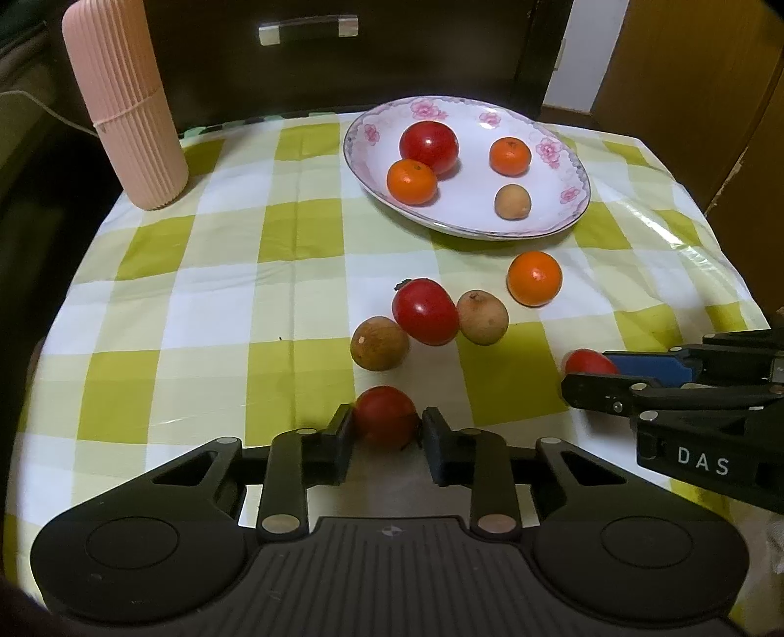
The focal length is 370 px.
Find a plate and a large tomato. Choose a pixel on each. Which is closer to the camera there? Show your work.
Plate: at (556, 180), depth: about 25.3 cm
Large tomato: at (423, 308), depth: about 18.1 cm
Compare the depths: 18.1 < 25.3
Answer: large tomato
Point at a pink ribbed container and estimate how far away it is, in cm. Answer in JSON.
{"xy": [115, 109], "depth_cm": 15.8}
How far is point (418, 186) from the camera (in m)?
0.223
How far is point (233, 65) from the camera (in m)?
0.266
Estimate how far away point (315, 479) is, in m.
0.103
